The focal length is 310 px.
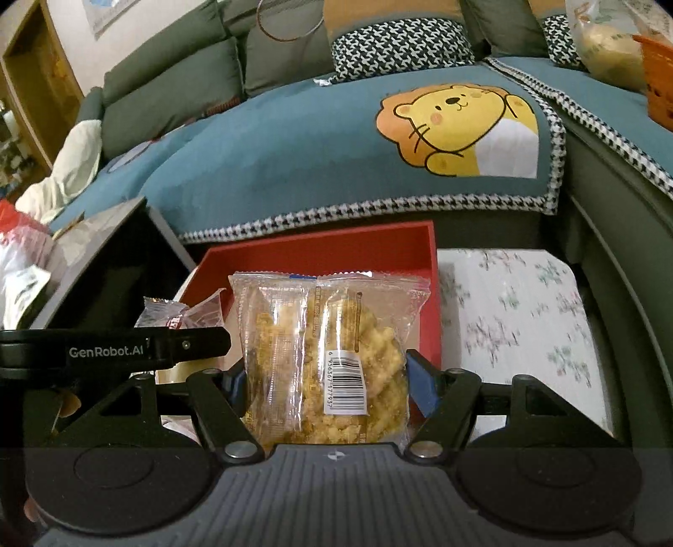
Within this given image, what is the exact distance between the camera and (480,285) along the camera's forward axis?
324mm

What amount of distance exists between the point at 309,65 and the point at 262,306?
0.93 m

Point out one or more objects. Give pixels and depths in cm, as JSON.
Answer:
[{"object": "crisp bag", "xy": [328, 358], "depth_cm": 12.2}]

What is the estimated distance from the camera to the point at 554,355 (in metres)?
0.24

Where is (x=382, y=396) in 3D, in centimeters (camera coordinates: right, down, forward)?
(1.9, 4.6, 12.2)

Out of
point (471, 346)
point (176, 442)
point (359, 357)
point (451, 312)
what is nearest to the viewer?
point (176, 442)

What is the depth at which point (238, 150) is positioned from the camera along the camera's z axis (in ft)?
1.52

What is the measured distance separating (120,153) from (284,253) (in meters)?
1.26

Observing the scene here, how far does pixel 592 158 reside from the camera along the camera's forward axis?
0.29 m

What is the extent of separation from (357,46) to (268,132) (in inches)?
15.11

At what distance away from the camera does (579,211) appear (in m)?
0.37

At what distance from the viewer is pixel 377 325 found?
13.5 centimetres

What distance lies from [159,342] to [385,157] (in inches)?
14.81

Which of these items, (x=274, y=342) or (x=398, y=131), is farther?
(x=398, y=131)

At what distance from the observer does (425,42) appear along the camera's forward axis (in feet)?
1.75

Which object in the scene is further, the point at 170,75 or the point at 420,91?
the point at 170,75

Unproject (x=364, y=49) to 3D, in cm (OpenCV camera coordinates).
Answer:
(6.7, -54.8, 58.5)

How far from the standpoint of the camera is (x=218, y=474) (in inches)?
1.88
